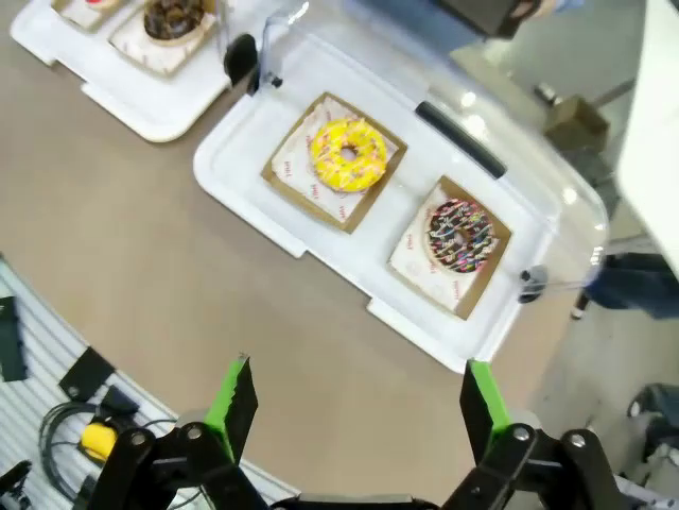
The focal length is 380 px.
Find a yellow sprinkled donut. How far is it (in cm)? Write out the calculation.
Pixel: (341, 174)
Opposite edges: (311, 155), (386, 155)
Apparent size = 386 − 311 = 75 px
Actual size ≈ 9.2 cm
Distance = focal length × actual size ÷ apparent size = 380 × 9.2 ÷ 75 = 46.6 cm
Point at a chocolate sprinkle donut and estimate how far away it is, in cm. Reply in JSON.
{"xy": [460, 239], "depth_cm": 47.4}
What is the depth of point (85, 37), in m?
0.423
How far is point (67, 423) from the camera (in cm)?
49.9
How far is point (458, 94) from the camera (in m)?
0.315
